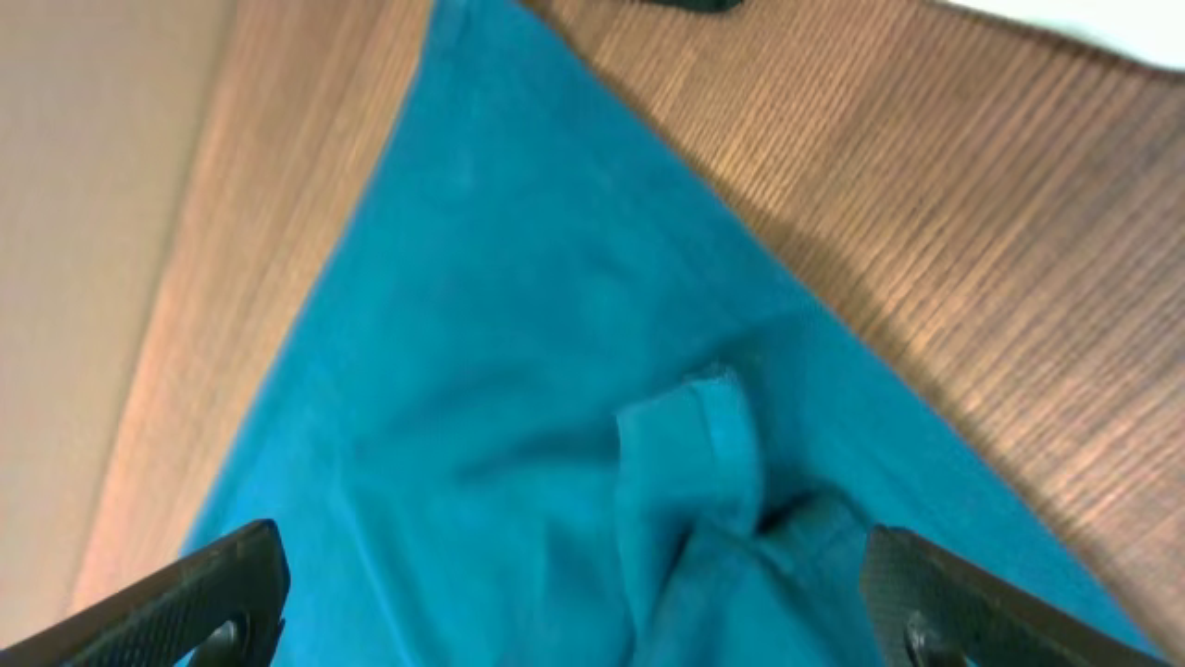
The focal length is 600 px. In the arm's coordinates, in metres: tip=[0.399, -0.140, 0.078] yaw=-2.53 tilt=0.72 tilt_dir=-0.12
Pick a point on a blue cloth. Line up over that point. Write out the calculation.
Blue cloth: pixel (582, 445)
Going straight down, the gripper lands at: (728, 479)
Gap right in the image ≈ -0.060 m
Gap up in the image ≈ 0.000 m
Image right, in the arm's axes = (cos(yaw), sin(yaw)) = (cos(-2.53), sin(-2.53)) = (-0.819, -0.574)
Image up, in the arm's axes = (-sin(yaw), cos(yaw)) = (0.574, -0.819)
Move = gap right × image right + gap up × image up = -0.060 × (-0.819, -0.574) + 0.000 × (0.574, -0.819) = (0.049, 0.034) m
Target = tip + move = (0.399, -0.140) + (0.049, 0.034) = (0.448, -0.106) m
Length of the move = √(0.049² + 0.034²) = 0.060 m
Lined up before the move (within 0.02 m)? 0.060 ≥ 0.02, so no
